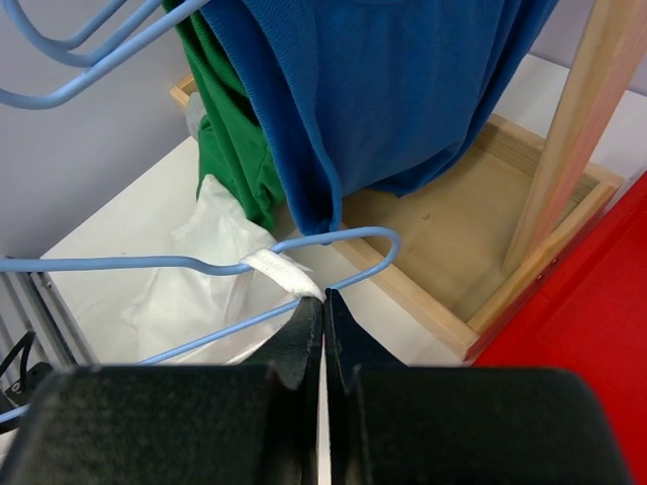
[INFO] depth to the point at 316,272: 0.469 m.
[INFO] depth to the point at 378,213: 0.481 m.
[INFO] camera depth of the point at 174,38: 0.577 m.
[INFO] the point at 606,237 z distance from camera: 0.339 m.
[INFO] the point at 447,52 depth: 0.230 m.
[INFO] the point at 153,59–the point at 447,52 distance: 0.499 m.
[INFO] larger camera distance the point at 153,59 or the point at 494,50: The point at 153,59.
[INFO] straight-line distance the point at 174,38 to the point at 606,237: 0.603 m.
